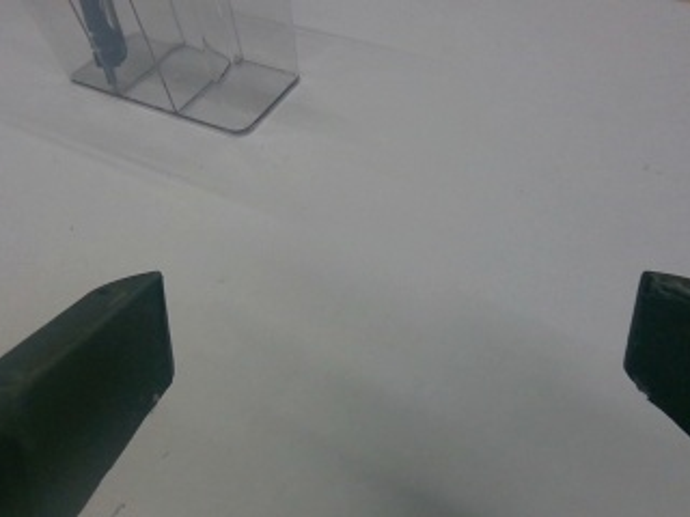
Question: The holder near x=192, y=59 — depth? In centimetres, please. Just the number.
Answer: 20.9

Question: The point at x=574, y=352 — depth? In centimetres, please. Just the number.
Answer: 16.0

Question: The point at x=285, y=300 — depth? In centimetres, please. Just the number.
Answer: 17.8

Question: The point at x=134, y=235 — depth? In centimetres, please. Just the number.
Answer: 20.1

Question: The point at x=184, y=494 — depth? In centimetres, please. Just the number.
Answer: 13.9

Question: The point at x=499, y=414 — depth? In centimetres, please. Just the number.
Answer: 14.8

